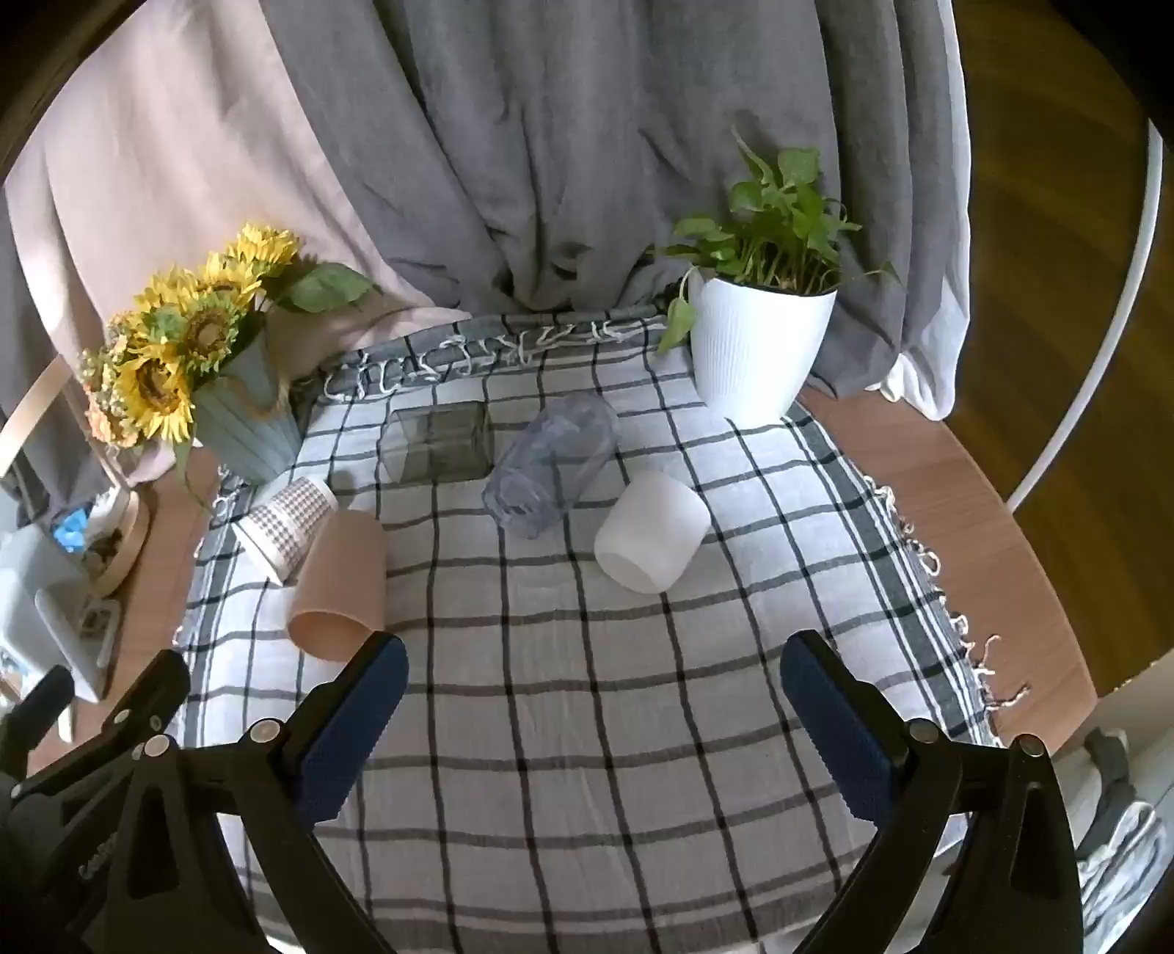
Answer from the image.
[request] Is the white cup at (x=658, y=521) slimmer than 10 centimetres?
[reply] yes
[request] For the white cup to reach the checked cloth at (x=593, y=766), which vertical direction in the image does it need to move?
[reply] down
